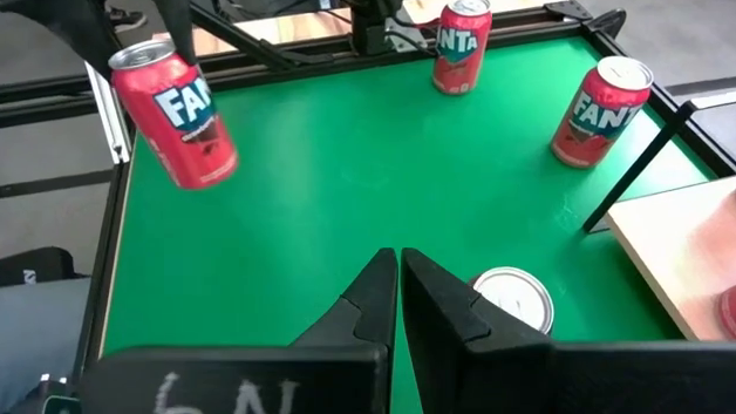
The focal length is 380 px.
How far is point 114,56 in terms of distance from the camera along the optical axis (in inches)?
11.33

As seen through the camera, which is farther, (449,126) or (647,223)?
(449,126)

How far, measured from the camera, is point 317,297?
0.389m

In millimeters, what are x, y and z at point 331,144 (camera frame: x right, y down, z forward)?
(-49, -83, 505)

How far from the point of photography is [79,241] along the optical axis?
1379mm

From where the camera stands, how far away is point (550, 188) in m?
0.457

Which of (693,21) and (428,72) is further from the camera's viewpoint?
(693,21)

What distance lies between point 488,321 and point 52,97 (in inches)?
27.22

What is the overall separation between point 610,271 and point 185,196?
1.603 ft

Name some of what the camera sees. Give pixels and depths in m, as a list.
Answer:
- lifted can (175, 115): 0.299 m

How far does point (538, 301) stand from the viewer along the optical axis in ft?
0.842

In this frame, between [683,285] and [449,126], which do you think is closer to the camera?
[683,285]

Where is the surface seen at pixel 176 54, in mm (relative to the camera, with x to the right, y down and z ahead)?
(-146, -116, 287)

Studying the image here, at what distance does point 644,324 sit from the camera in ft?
1.200

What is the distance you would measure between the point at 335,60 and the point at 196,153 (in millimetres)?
329

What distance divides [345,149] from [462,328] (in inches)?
17.71

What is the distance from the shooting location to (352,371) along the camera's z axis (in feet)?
0.116

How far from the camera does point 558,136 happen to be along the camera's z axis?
1.542ft
